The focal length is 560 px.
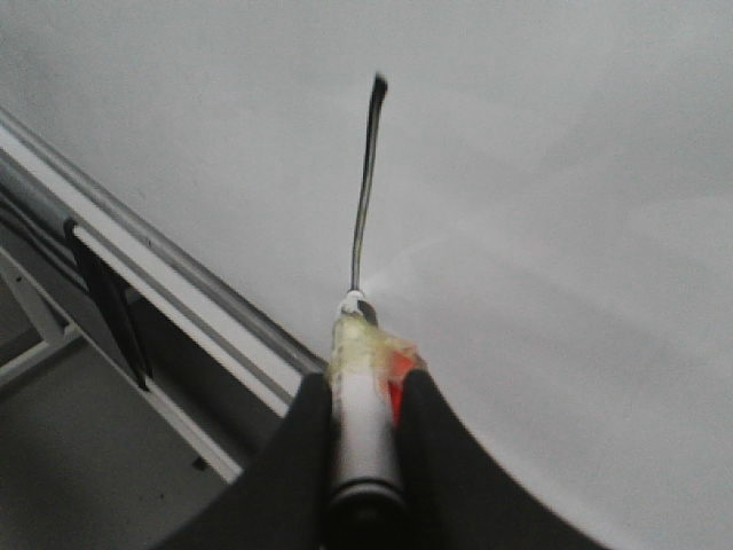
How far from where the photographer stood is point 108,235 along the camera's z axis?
1.188ft

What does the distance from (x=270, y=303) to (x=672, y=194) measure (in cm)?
19.2

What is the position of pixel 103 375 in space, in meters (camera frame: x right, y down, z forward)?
(-0.585, 0.245, 1.238)

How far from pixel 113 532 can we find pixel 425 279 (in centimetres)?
107.9

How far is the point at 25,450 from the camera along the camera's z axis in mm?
1113

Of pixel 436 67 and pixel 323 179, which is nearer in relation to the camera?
pixel 436 67

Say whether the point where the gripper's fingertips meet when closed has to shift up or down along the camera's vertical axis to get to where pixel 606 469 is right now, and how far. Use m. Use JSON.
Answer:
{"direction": "down", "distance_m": 0.030}

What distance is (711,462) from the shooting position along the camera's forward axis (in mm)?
142

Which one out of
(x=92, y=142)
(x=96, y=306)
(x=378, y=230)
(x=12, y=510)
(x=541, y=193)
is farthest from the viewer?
(x=12, y=510)

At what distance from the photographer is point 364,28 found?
14.0cm

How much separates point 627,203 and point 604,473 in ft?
0.31

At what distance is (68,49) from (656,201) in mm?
262

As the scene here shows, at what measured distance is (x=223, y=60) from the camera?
0.614 feet

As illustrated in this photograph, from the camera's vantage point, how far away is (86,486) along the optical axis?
1.07 meters

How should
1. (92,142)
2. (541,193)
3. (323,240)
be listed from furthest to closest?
(92,142), (323,240), (541,193)

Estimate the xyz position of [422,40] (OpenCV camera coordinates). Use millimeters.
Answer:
(12, -52, 131)

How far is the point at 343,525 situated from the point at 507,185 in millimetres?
88

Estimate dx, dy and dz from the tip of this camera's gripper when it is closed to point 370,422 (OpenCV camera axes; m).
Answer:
(-0.001, -0.003, -0.015)

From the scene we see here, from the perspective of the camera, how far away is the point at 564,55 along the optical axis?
0.365 feet

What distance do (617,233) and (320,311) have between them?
13.9 cm

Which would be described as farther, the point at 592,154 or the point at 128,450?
the point at 128,450

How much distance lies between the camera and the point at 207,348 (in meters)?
0.35

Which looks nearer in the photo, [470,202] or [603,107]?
[603,107]

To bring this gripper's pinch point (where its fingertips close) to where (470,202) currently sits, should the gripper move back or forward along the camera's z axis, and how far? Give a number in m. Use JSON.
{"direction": "forward", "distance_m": 0.031}

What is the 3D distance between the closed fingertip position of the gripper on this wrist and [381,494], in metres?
0.04

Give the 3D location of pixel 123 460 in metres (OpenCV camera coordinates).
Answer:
(-0.489, 0.389, 1.118)

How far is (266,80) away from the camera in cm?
17.8
